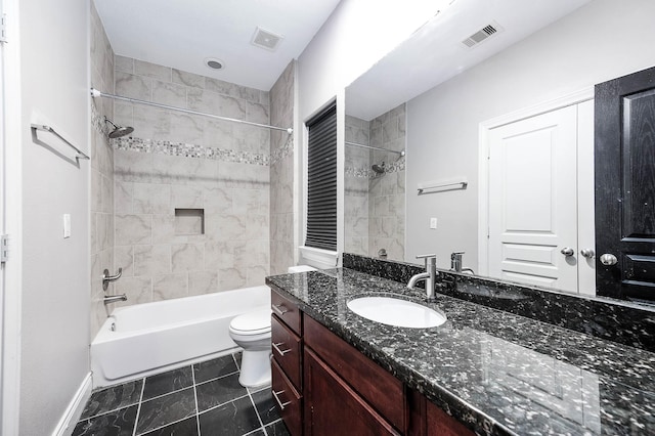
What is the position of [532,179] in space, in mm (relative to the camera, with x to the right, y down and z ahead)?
(653, -122, 835)

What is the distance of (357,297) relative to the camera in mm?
1140

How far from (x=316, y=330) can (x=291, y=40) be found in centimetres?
234

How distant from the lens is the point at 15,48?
96 cm

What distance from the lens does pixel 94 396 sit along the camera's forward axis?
1.72 meters

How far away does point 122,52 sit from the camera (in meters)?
2.41

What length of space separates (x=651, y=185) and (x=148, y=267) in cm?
320

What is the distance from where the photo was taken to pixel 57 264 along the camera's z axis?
1309mm

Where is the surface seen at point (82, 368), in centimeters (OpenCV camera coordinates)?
(-153, 94, 164)

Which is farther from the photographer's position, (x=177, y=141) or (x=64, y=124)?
(x=177, y=141)

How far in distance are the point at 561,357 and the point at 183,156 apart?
3.07m

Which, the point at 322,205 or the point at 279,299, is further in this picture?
the point at 322,205

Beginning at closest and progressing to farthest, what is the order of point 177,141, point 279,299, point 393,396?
point 393,396 < point 279,299 < point 177,141

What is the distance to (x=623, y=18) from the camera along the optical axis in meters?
0.65

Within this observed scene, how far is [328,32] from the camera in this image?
2.02 metres

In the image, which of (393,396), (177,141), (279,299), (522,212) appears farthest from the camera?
(177,141)

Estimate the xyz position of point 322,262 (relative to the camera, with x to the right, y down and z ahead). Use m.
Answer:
(-0.04, 0.35, 2.06)

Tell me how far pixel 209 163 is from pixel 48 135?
1.65m

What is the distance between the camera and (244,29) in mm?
2119

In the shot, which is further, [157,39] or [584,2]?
[157,39]

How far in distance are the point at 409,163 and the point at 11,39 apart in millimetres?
1653

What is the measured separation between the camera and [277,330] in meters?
1.37

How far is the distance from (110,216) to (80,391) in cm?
133
